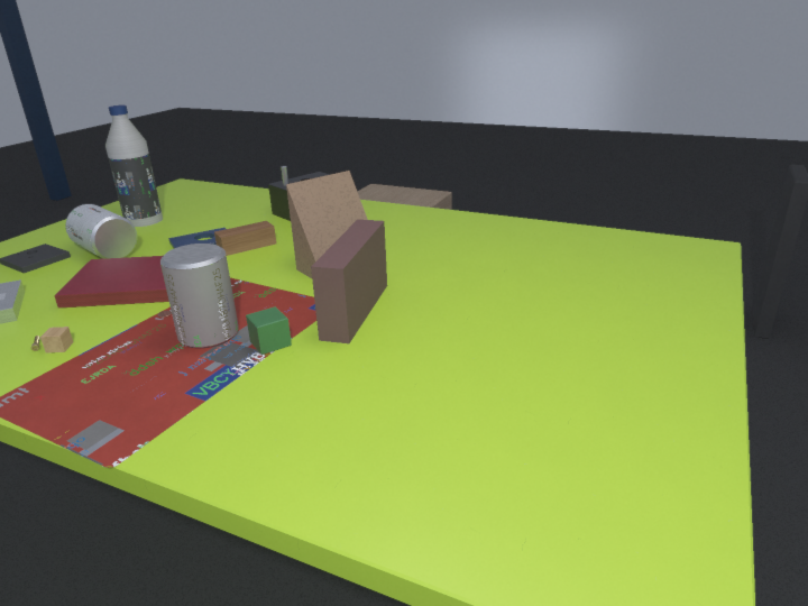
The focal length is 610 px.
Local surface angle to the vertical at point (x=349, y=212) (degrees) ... 32
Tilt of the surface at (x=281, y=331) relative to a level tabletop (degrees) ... 90
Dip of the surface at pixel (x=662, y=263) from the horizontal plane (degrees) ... 0
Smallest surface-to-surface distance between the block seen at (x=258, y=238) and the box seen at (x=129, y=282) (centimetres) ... 3.9
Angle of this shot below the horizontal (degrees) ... 27
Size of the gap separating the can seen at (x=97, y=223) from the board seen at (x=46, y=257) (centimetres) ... 1.9
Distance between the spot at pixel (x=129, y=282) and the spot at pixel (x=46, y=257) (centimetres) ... 23.3
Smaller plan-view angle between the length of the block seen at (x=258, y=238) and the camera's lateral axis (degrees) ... 33
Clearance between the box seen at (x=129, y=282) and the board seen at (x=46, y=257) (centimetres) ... 9.3
